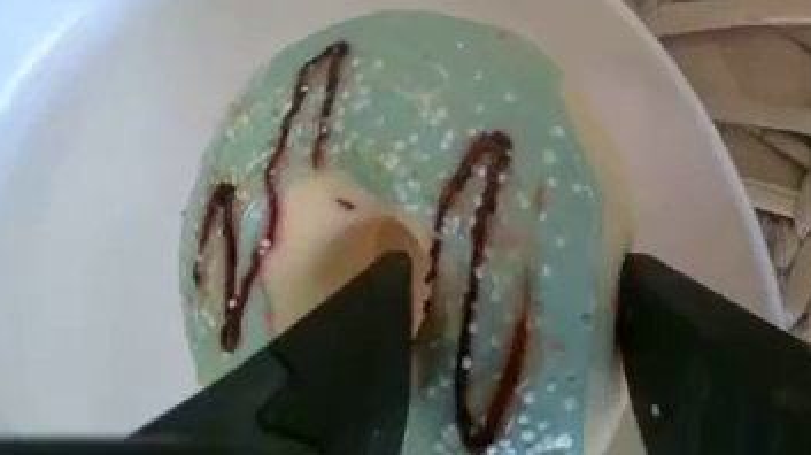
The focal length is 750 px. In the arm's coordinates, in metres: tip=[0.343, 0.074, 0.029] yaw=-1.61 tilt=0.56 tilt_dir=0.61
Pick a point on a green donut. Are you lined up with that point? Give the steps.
Green donut: pixel (513, 233)
Where the gripper would land: (525, 297)
Error right in the image ≈ 0.001 m
Error up in the image ≈ 0.010 m
Image right, in the arm's axes = (cos(yaw), sin(yaw)) = (cos(-1.61), sin(-1.61)) = (-0.039, -0.999)
Image up, in the arm's axes = (-sin(yaw), cos(yaw)) = (0.999, -0.039)
Move = error right * image right + error up * image up = 0.001 * (-0.039, -0.999) + 0.010 * (0.999, -0.039) = (0.010, -0.001) m
New position = tip + move = (0.343, 0.074) + (0.010, -0.001) = (0.353, 0.073) m
Length of the move = sqrt(0.010^2 + (-0.001)^2) = 0.010 m
Lined up (within 0.02 m)? 0.010 < 0.02, so yes
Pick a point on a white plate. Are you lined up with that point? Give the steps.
White plate: pixel (21, 152)
Where the gripper would land: (525, 297)
Error right in the image ≈ -0.126 m
Error up in the image ≈ 0.028 m
Image right, in the arm's axes = (cos(yaw), sin(yaw)) = (cos(-1.61), sin(-1.61)) = (-0.039, -0.999)
Image up, in the arm's axes = (-sin(yaw), cos(yaw)) = (0.999, -0.039)
Move = error right * image right + error up * image up = -0.126 * (-0.039, -0.999) + 0.028 * (0.999, -0.039) = (0.033, 0.125) m
New position = tip + move = (0.343, 0.074) + (0.033, 0.125) = (0.376, 0.199) m
Length of the move = sqrt(0.033^2 + 0.125^2) = 0.129 m
Lined up (within 0.02 m)? 0.129 >= 0.02, so no
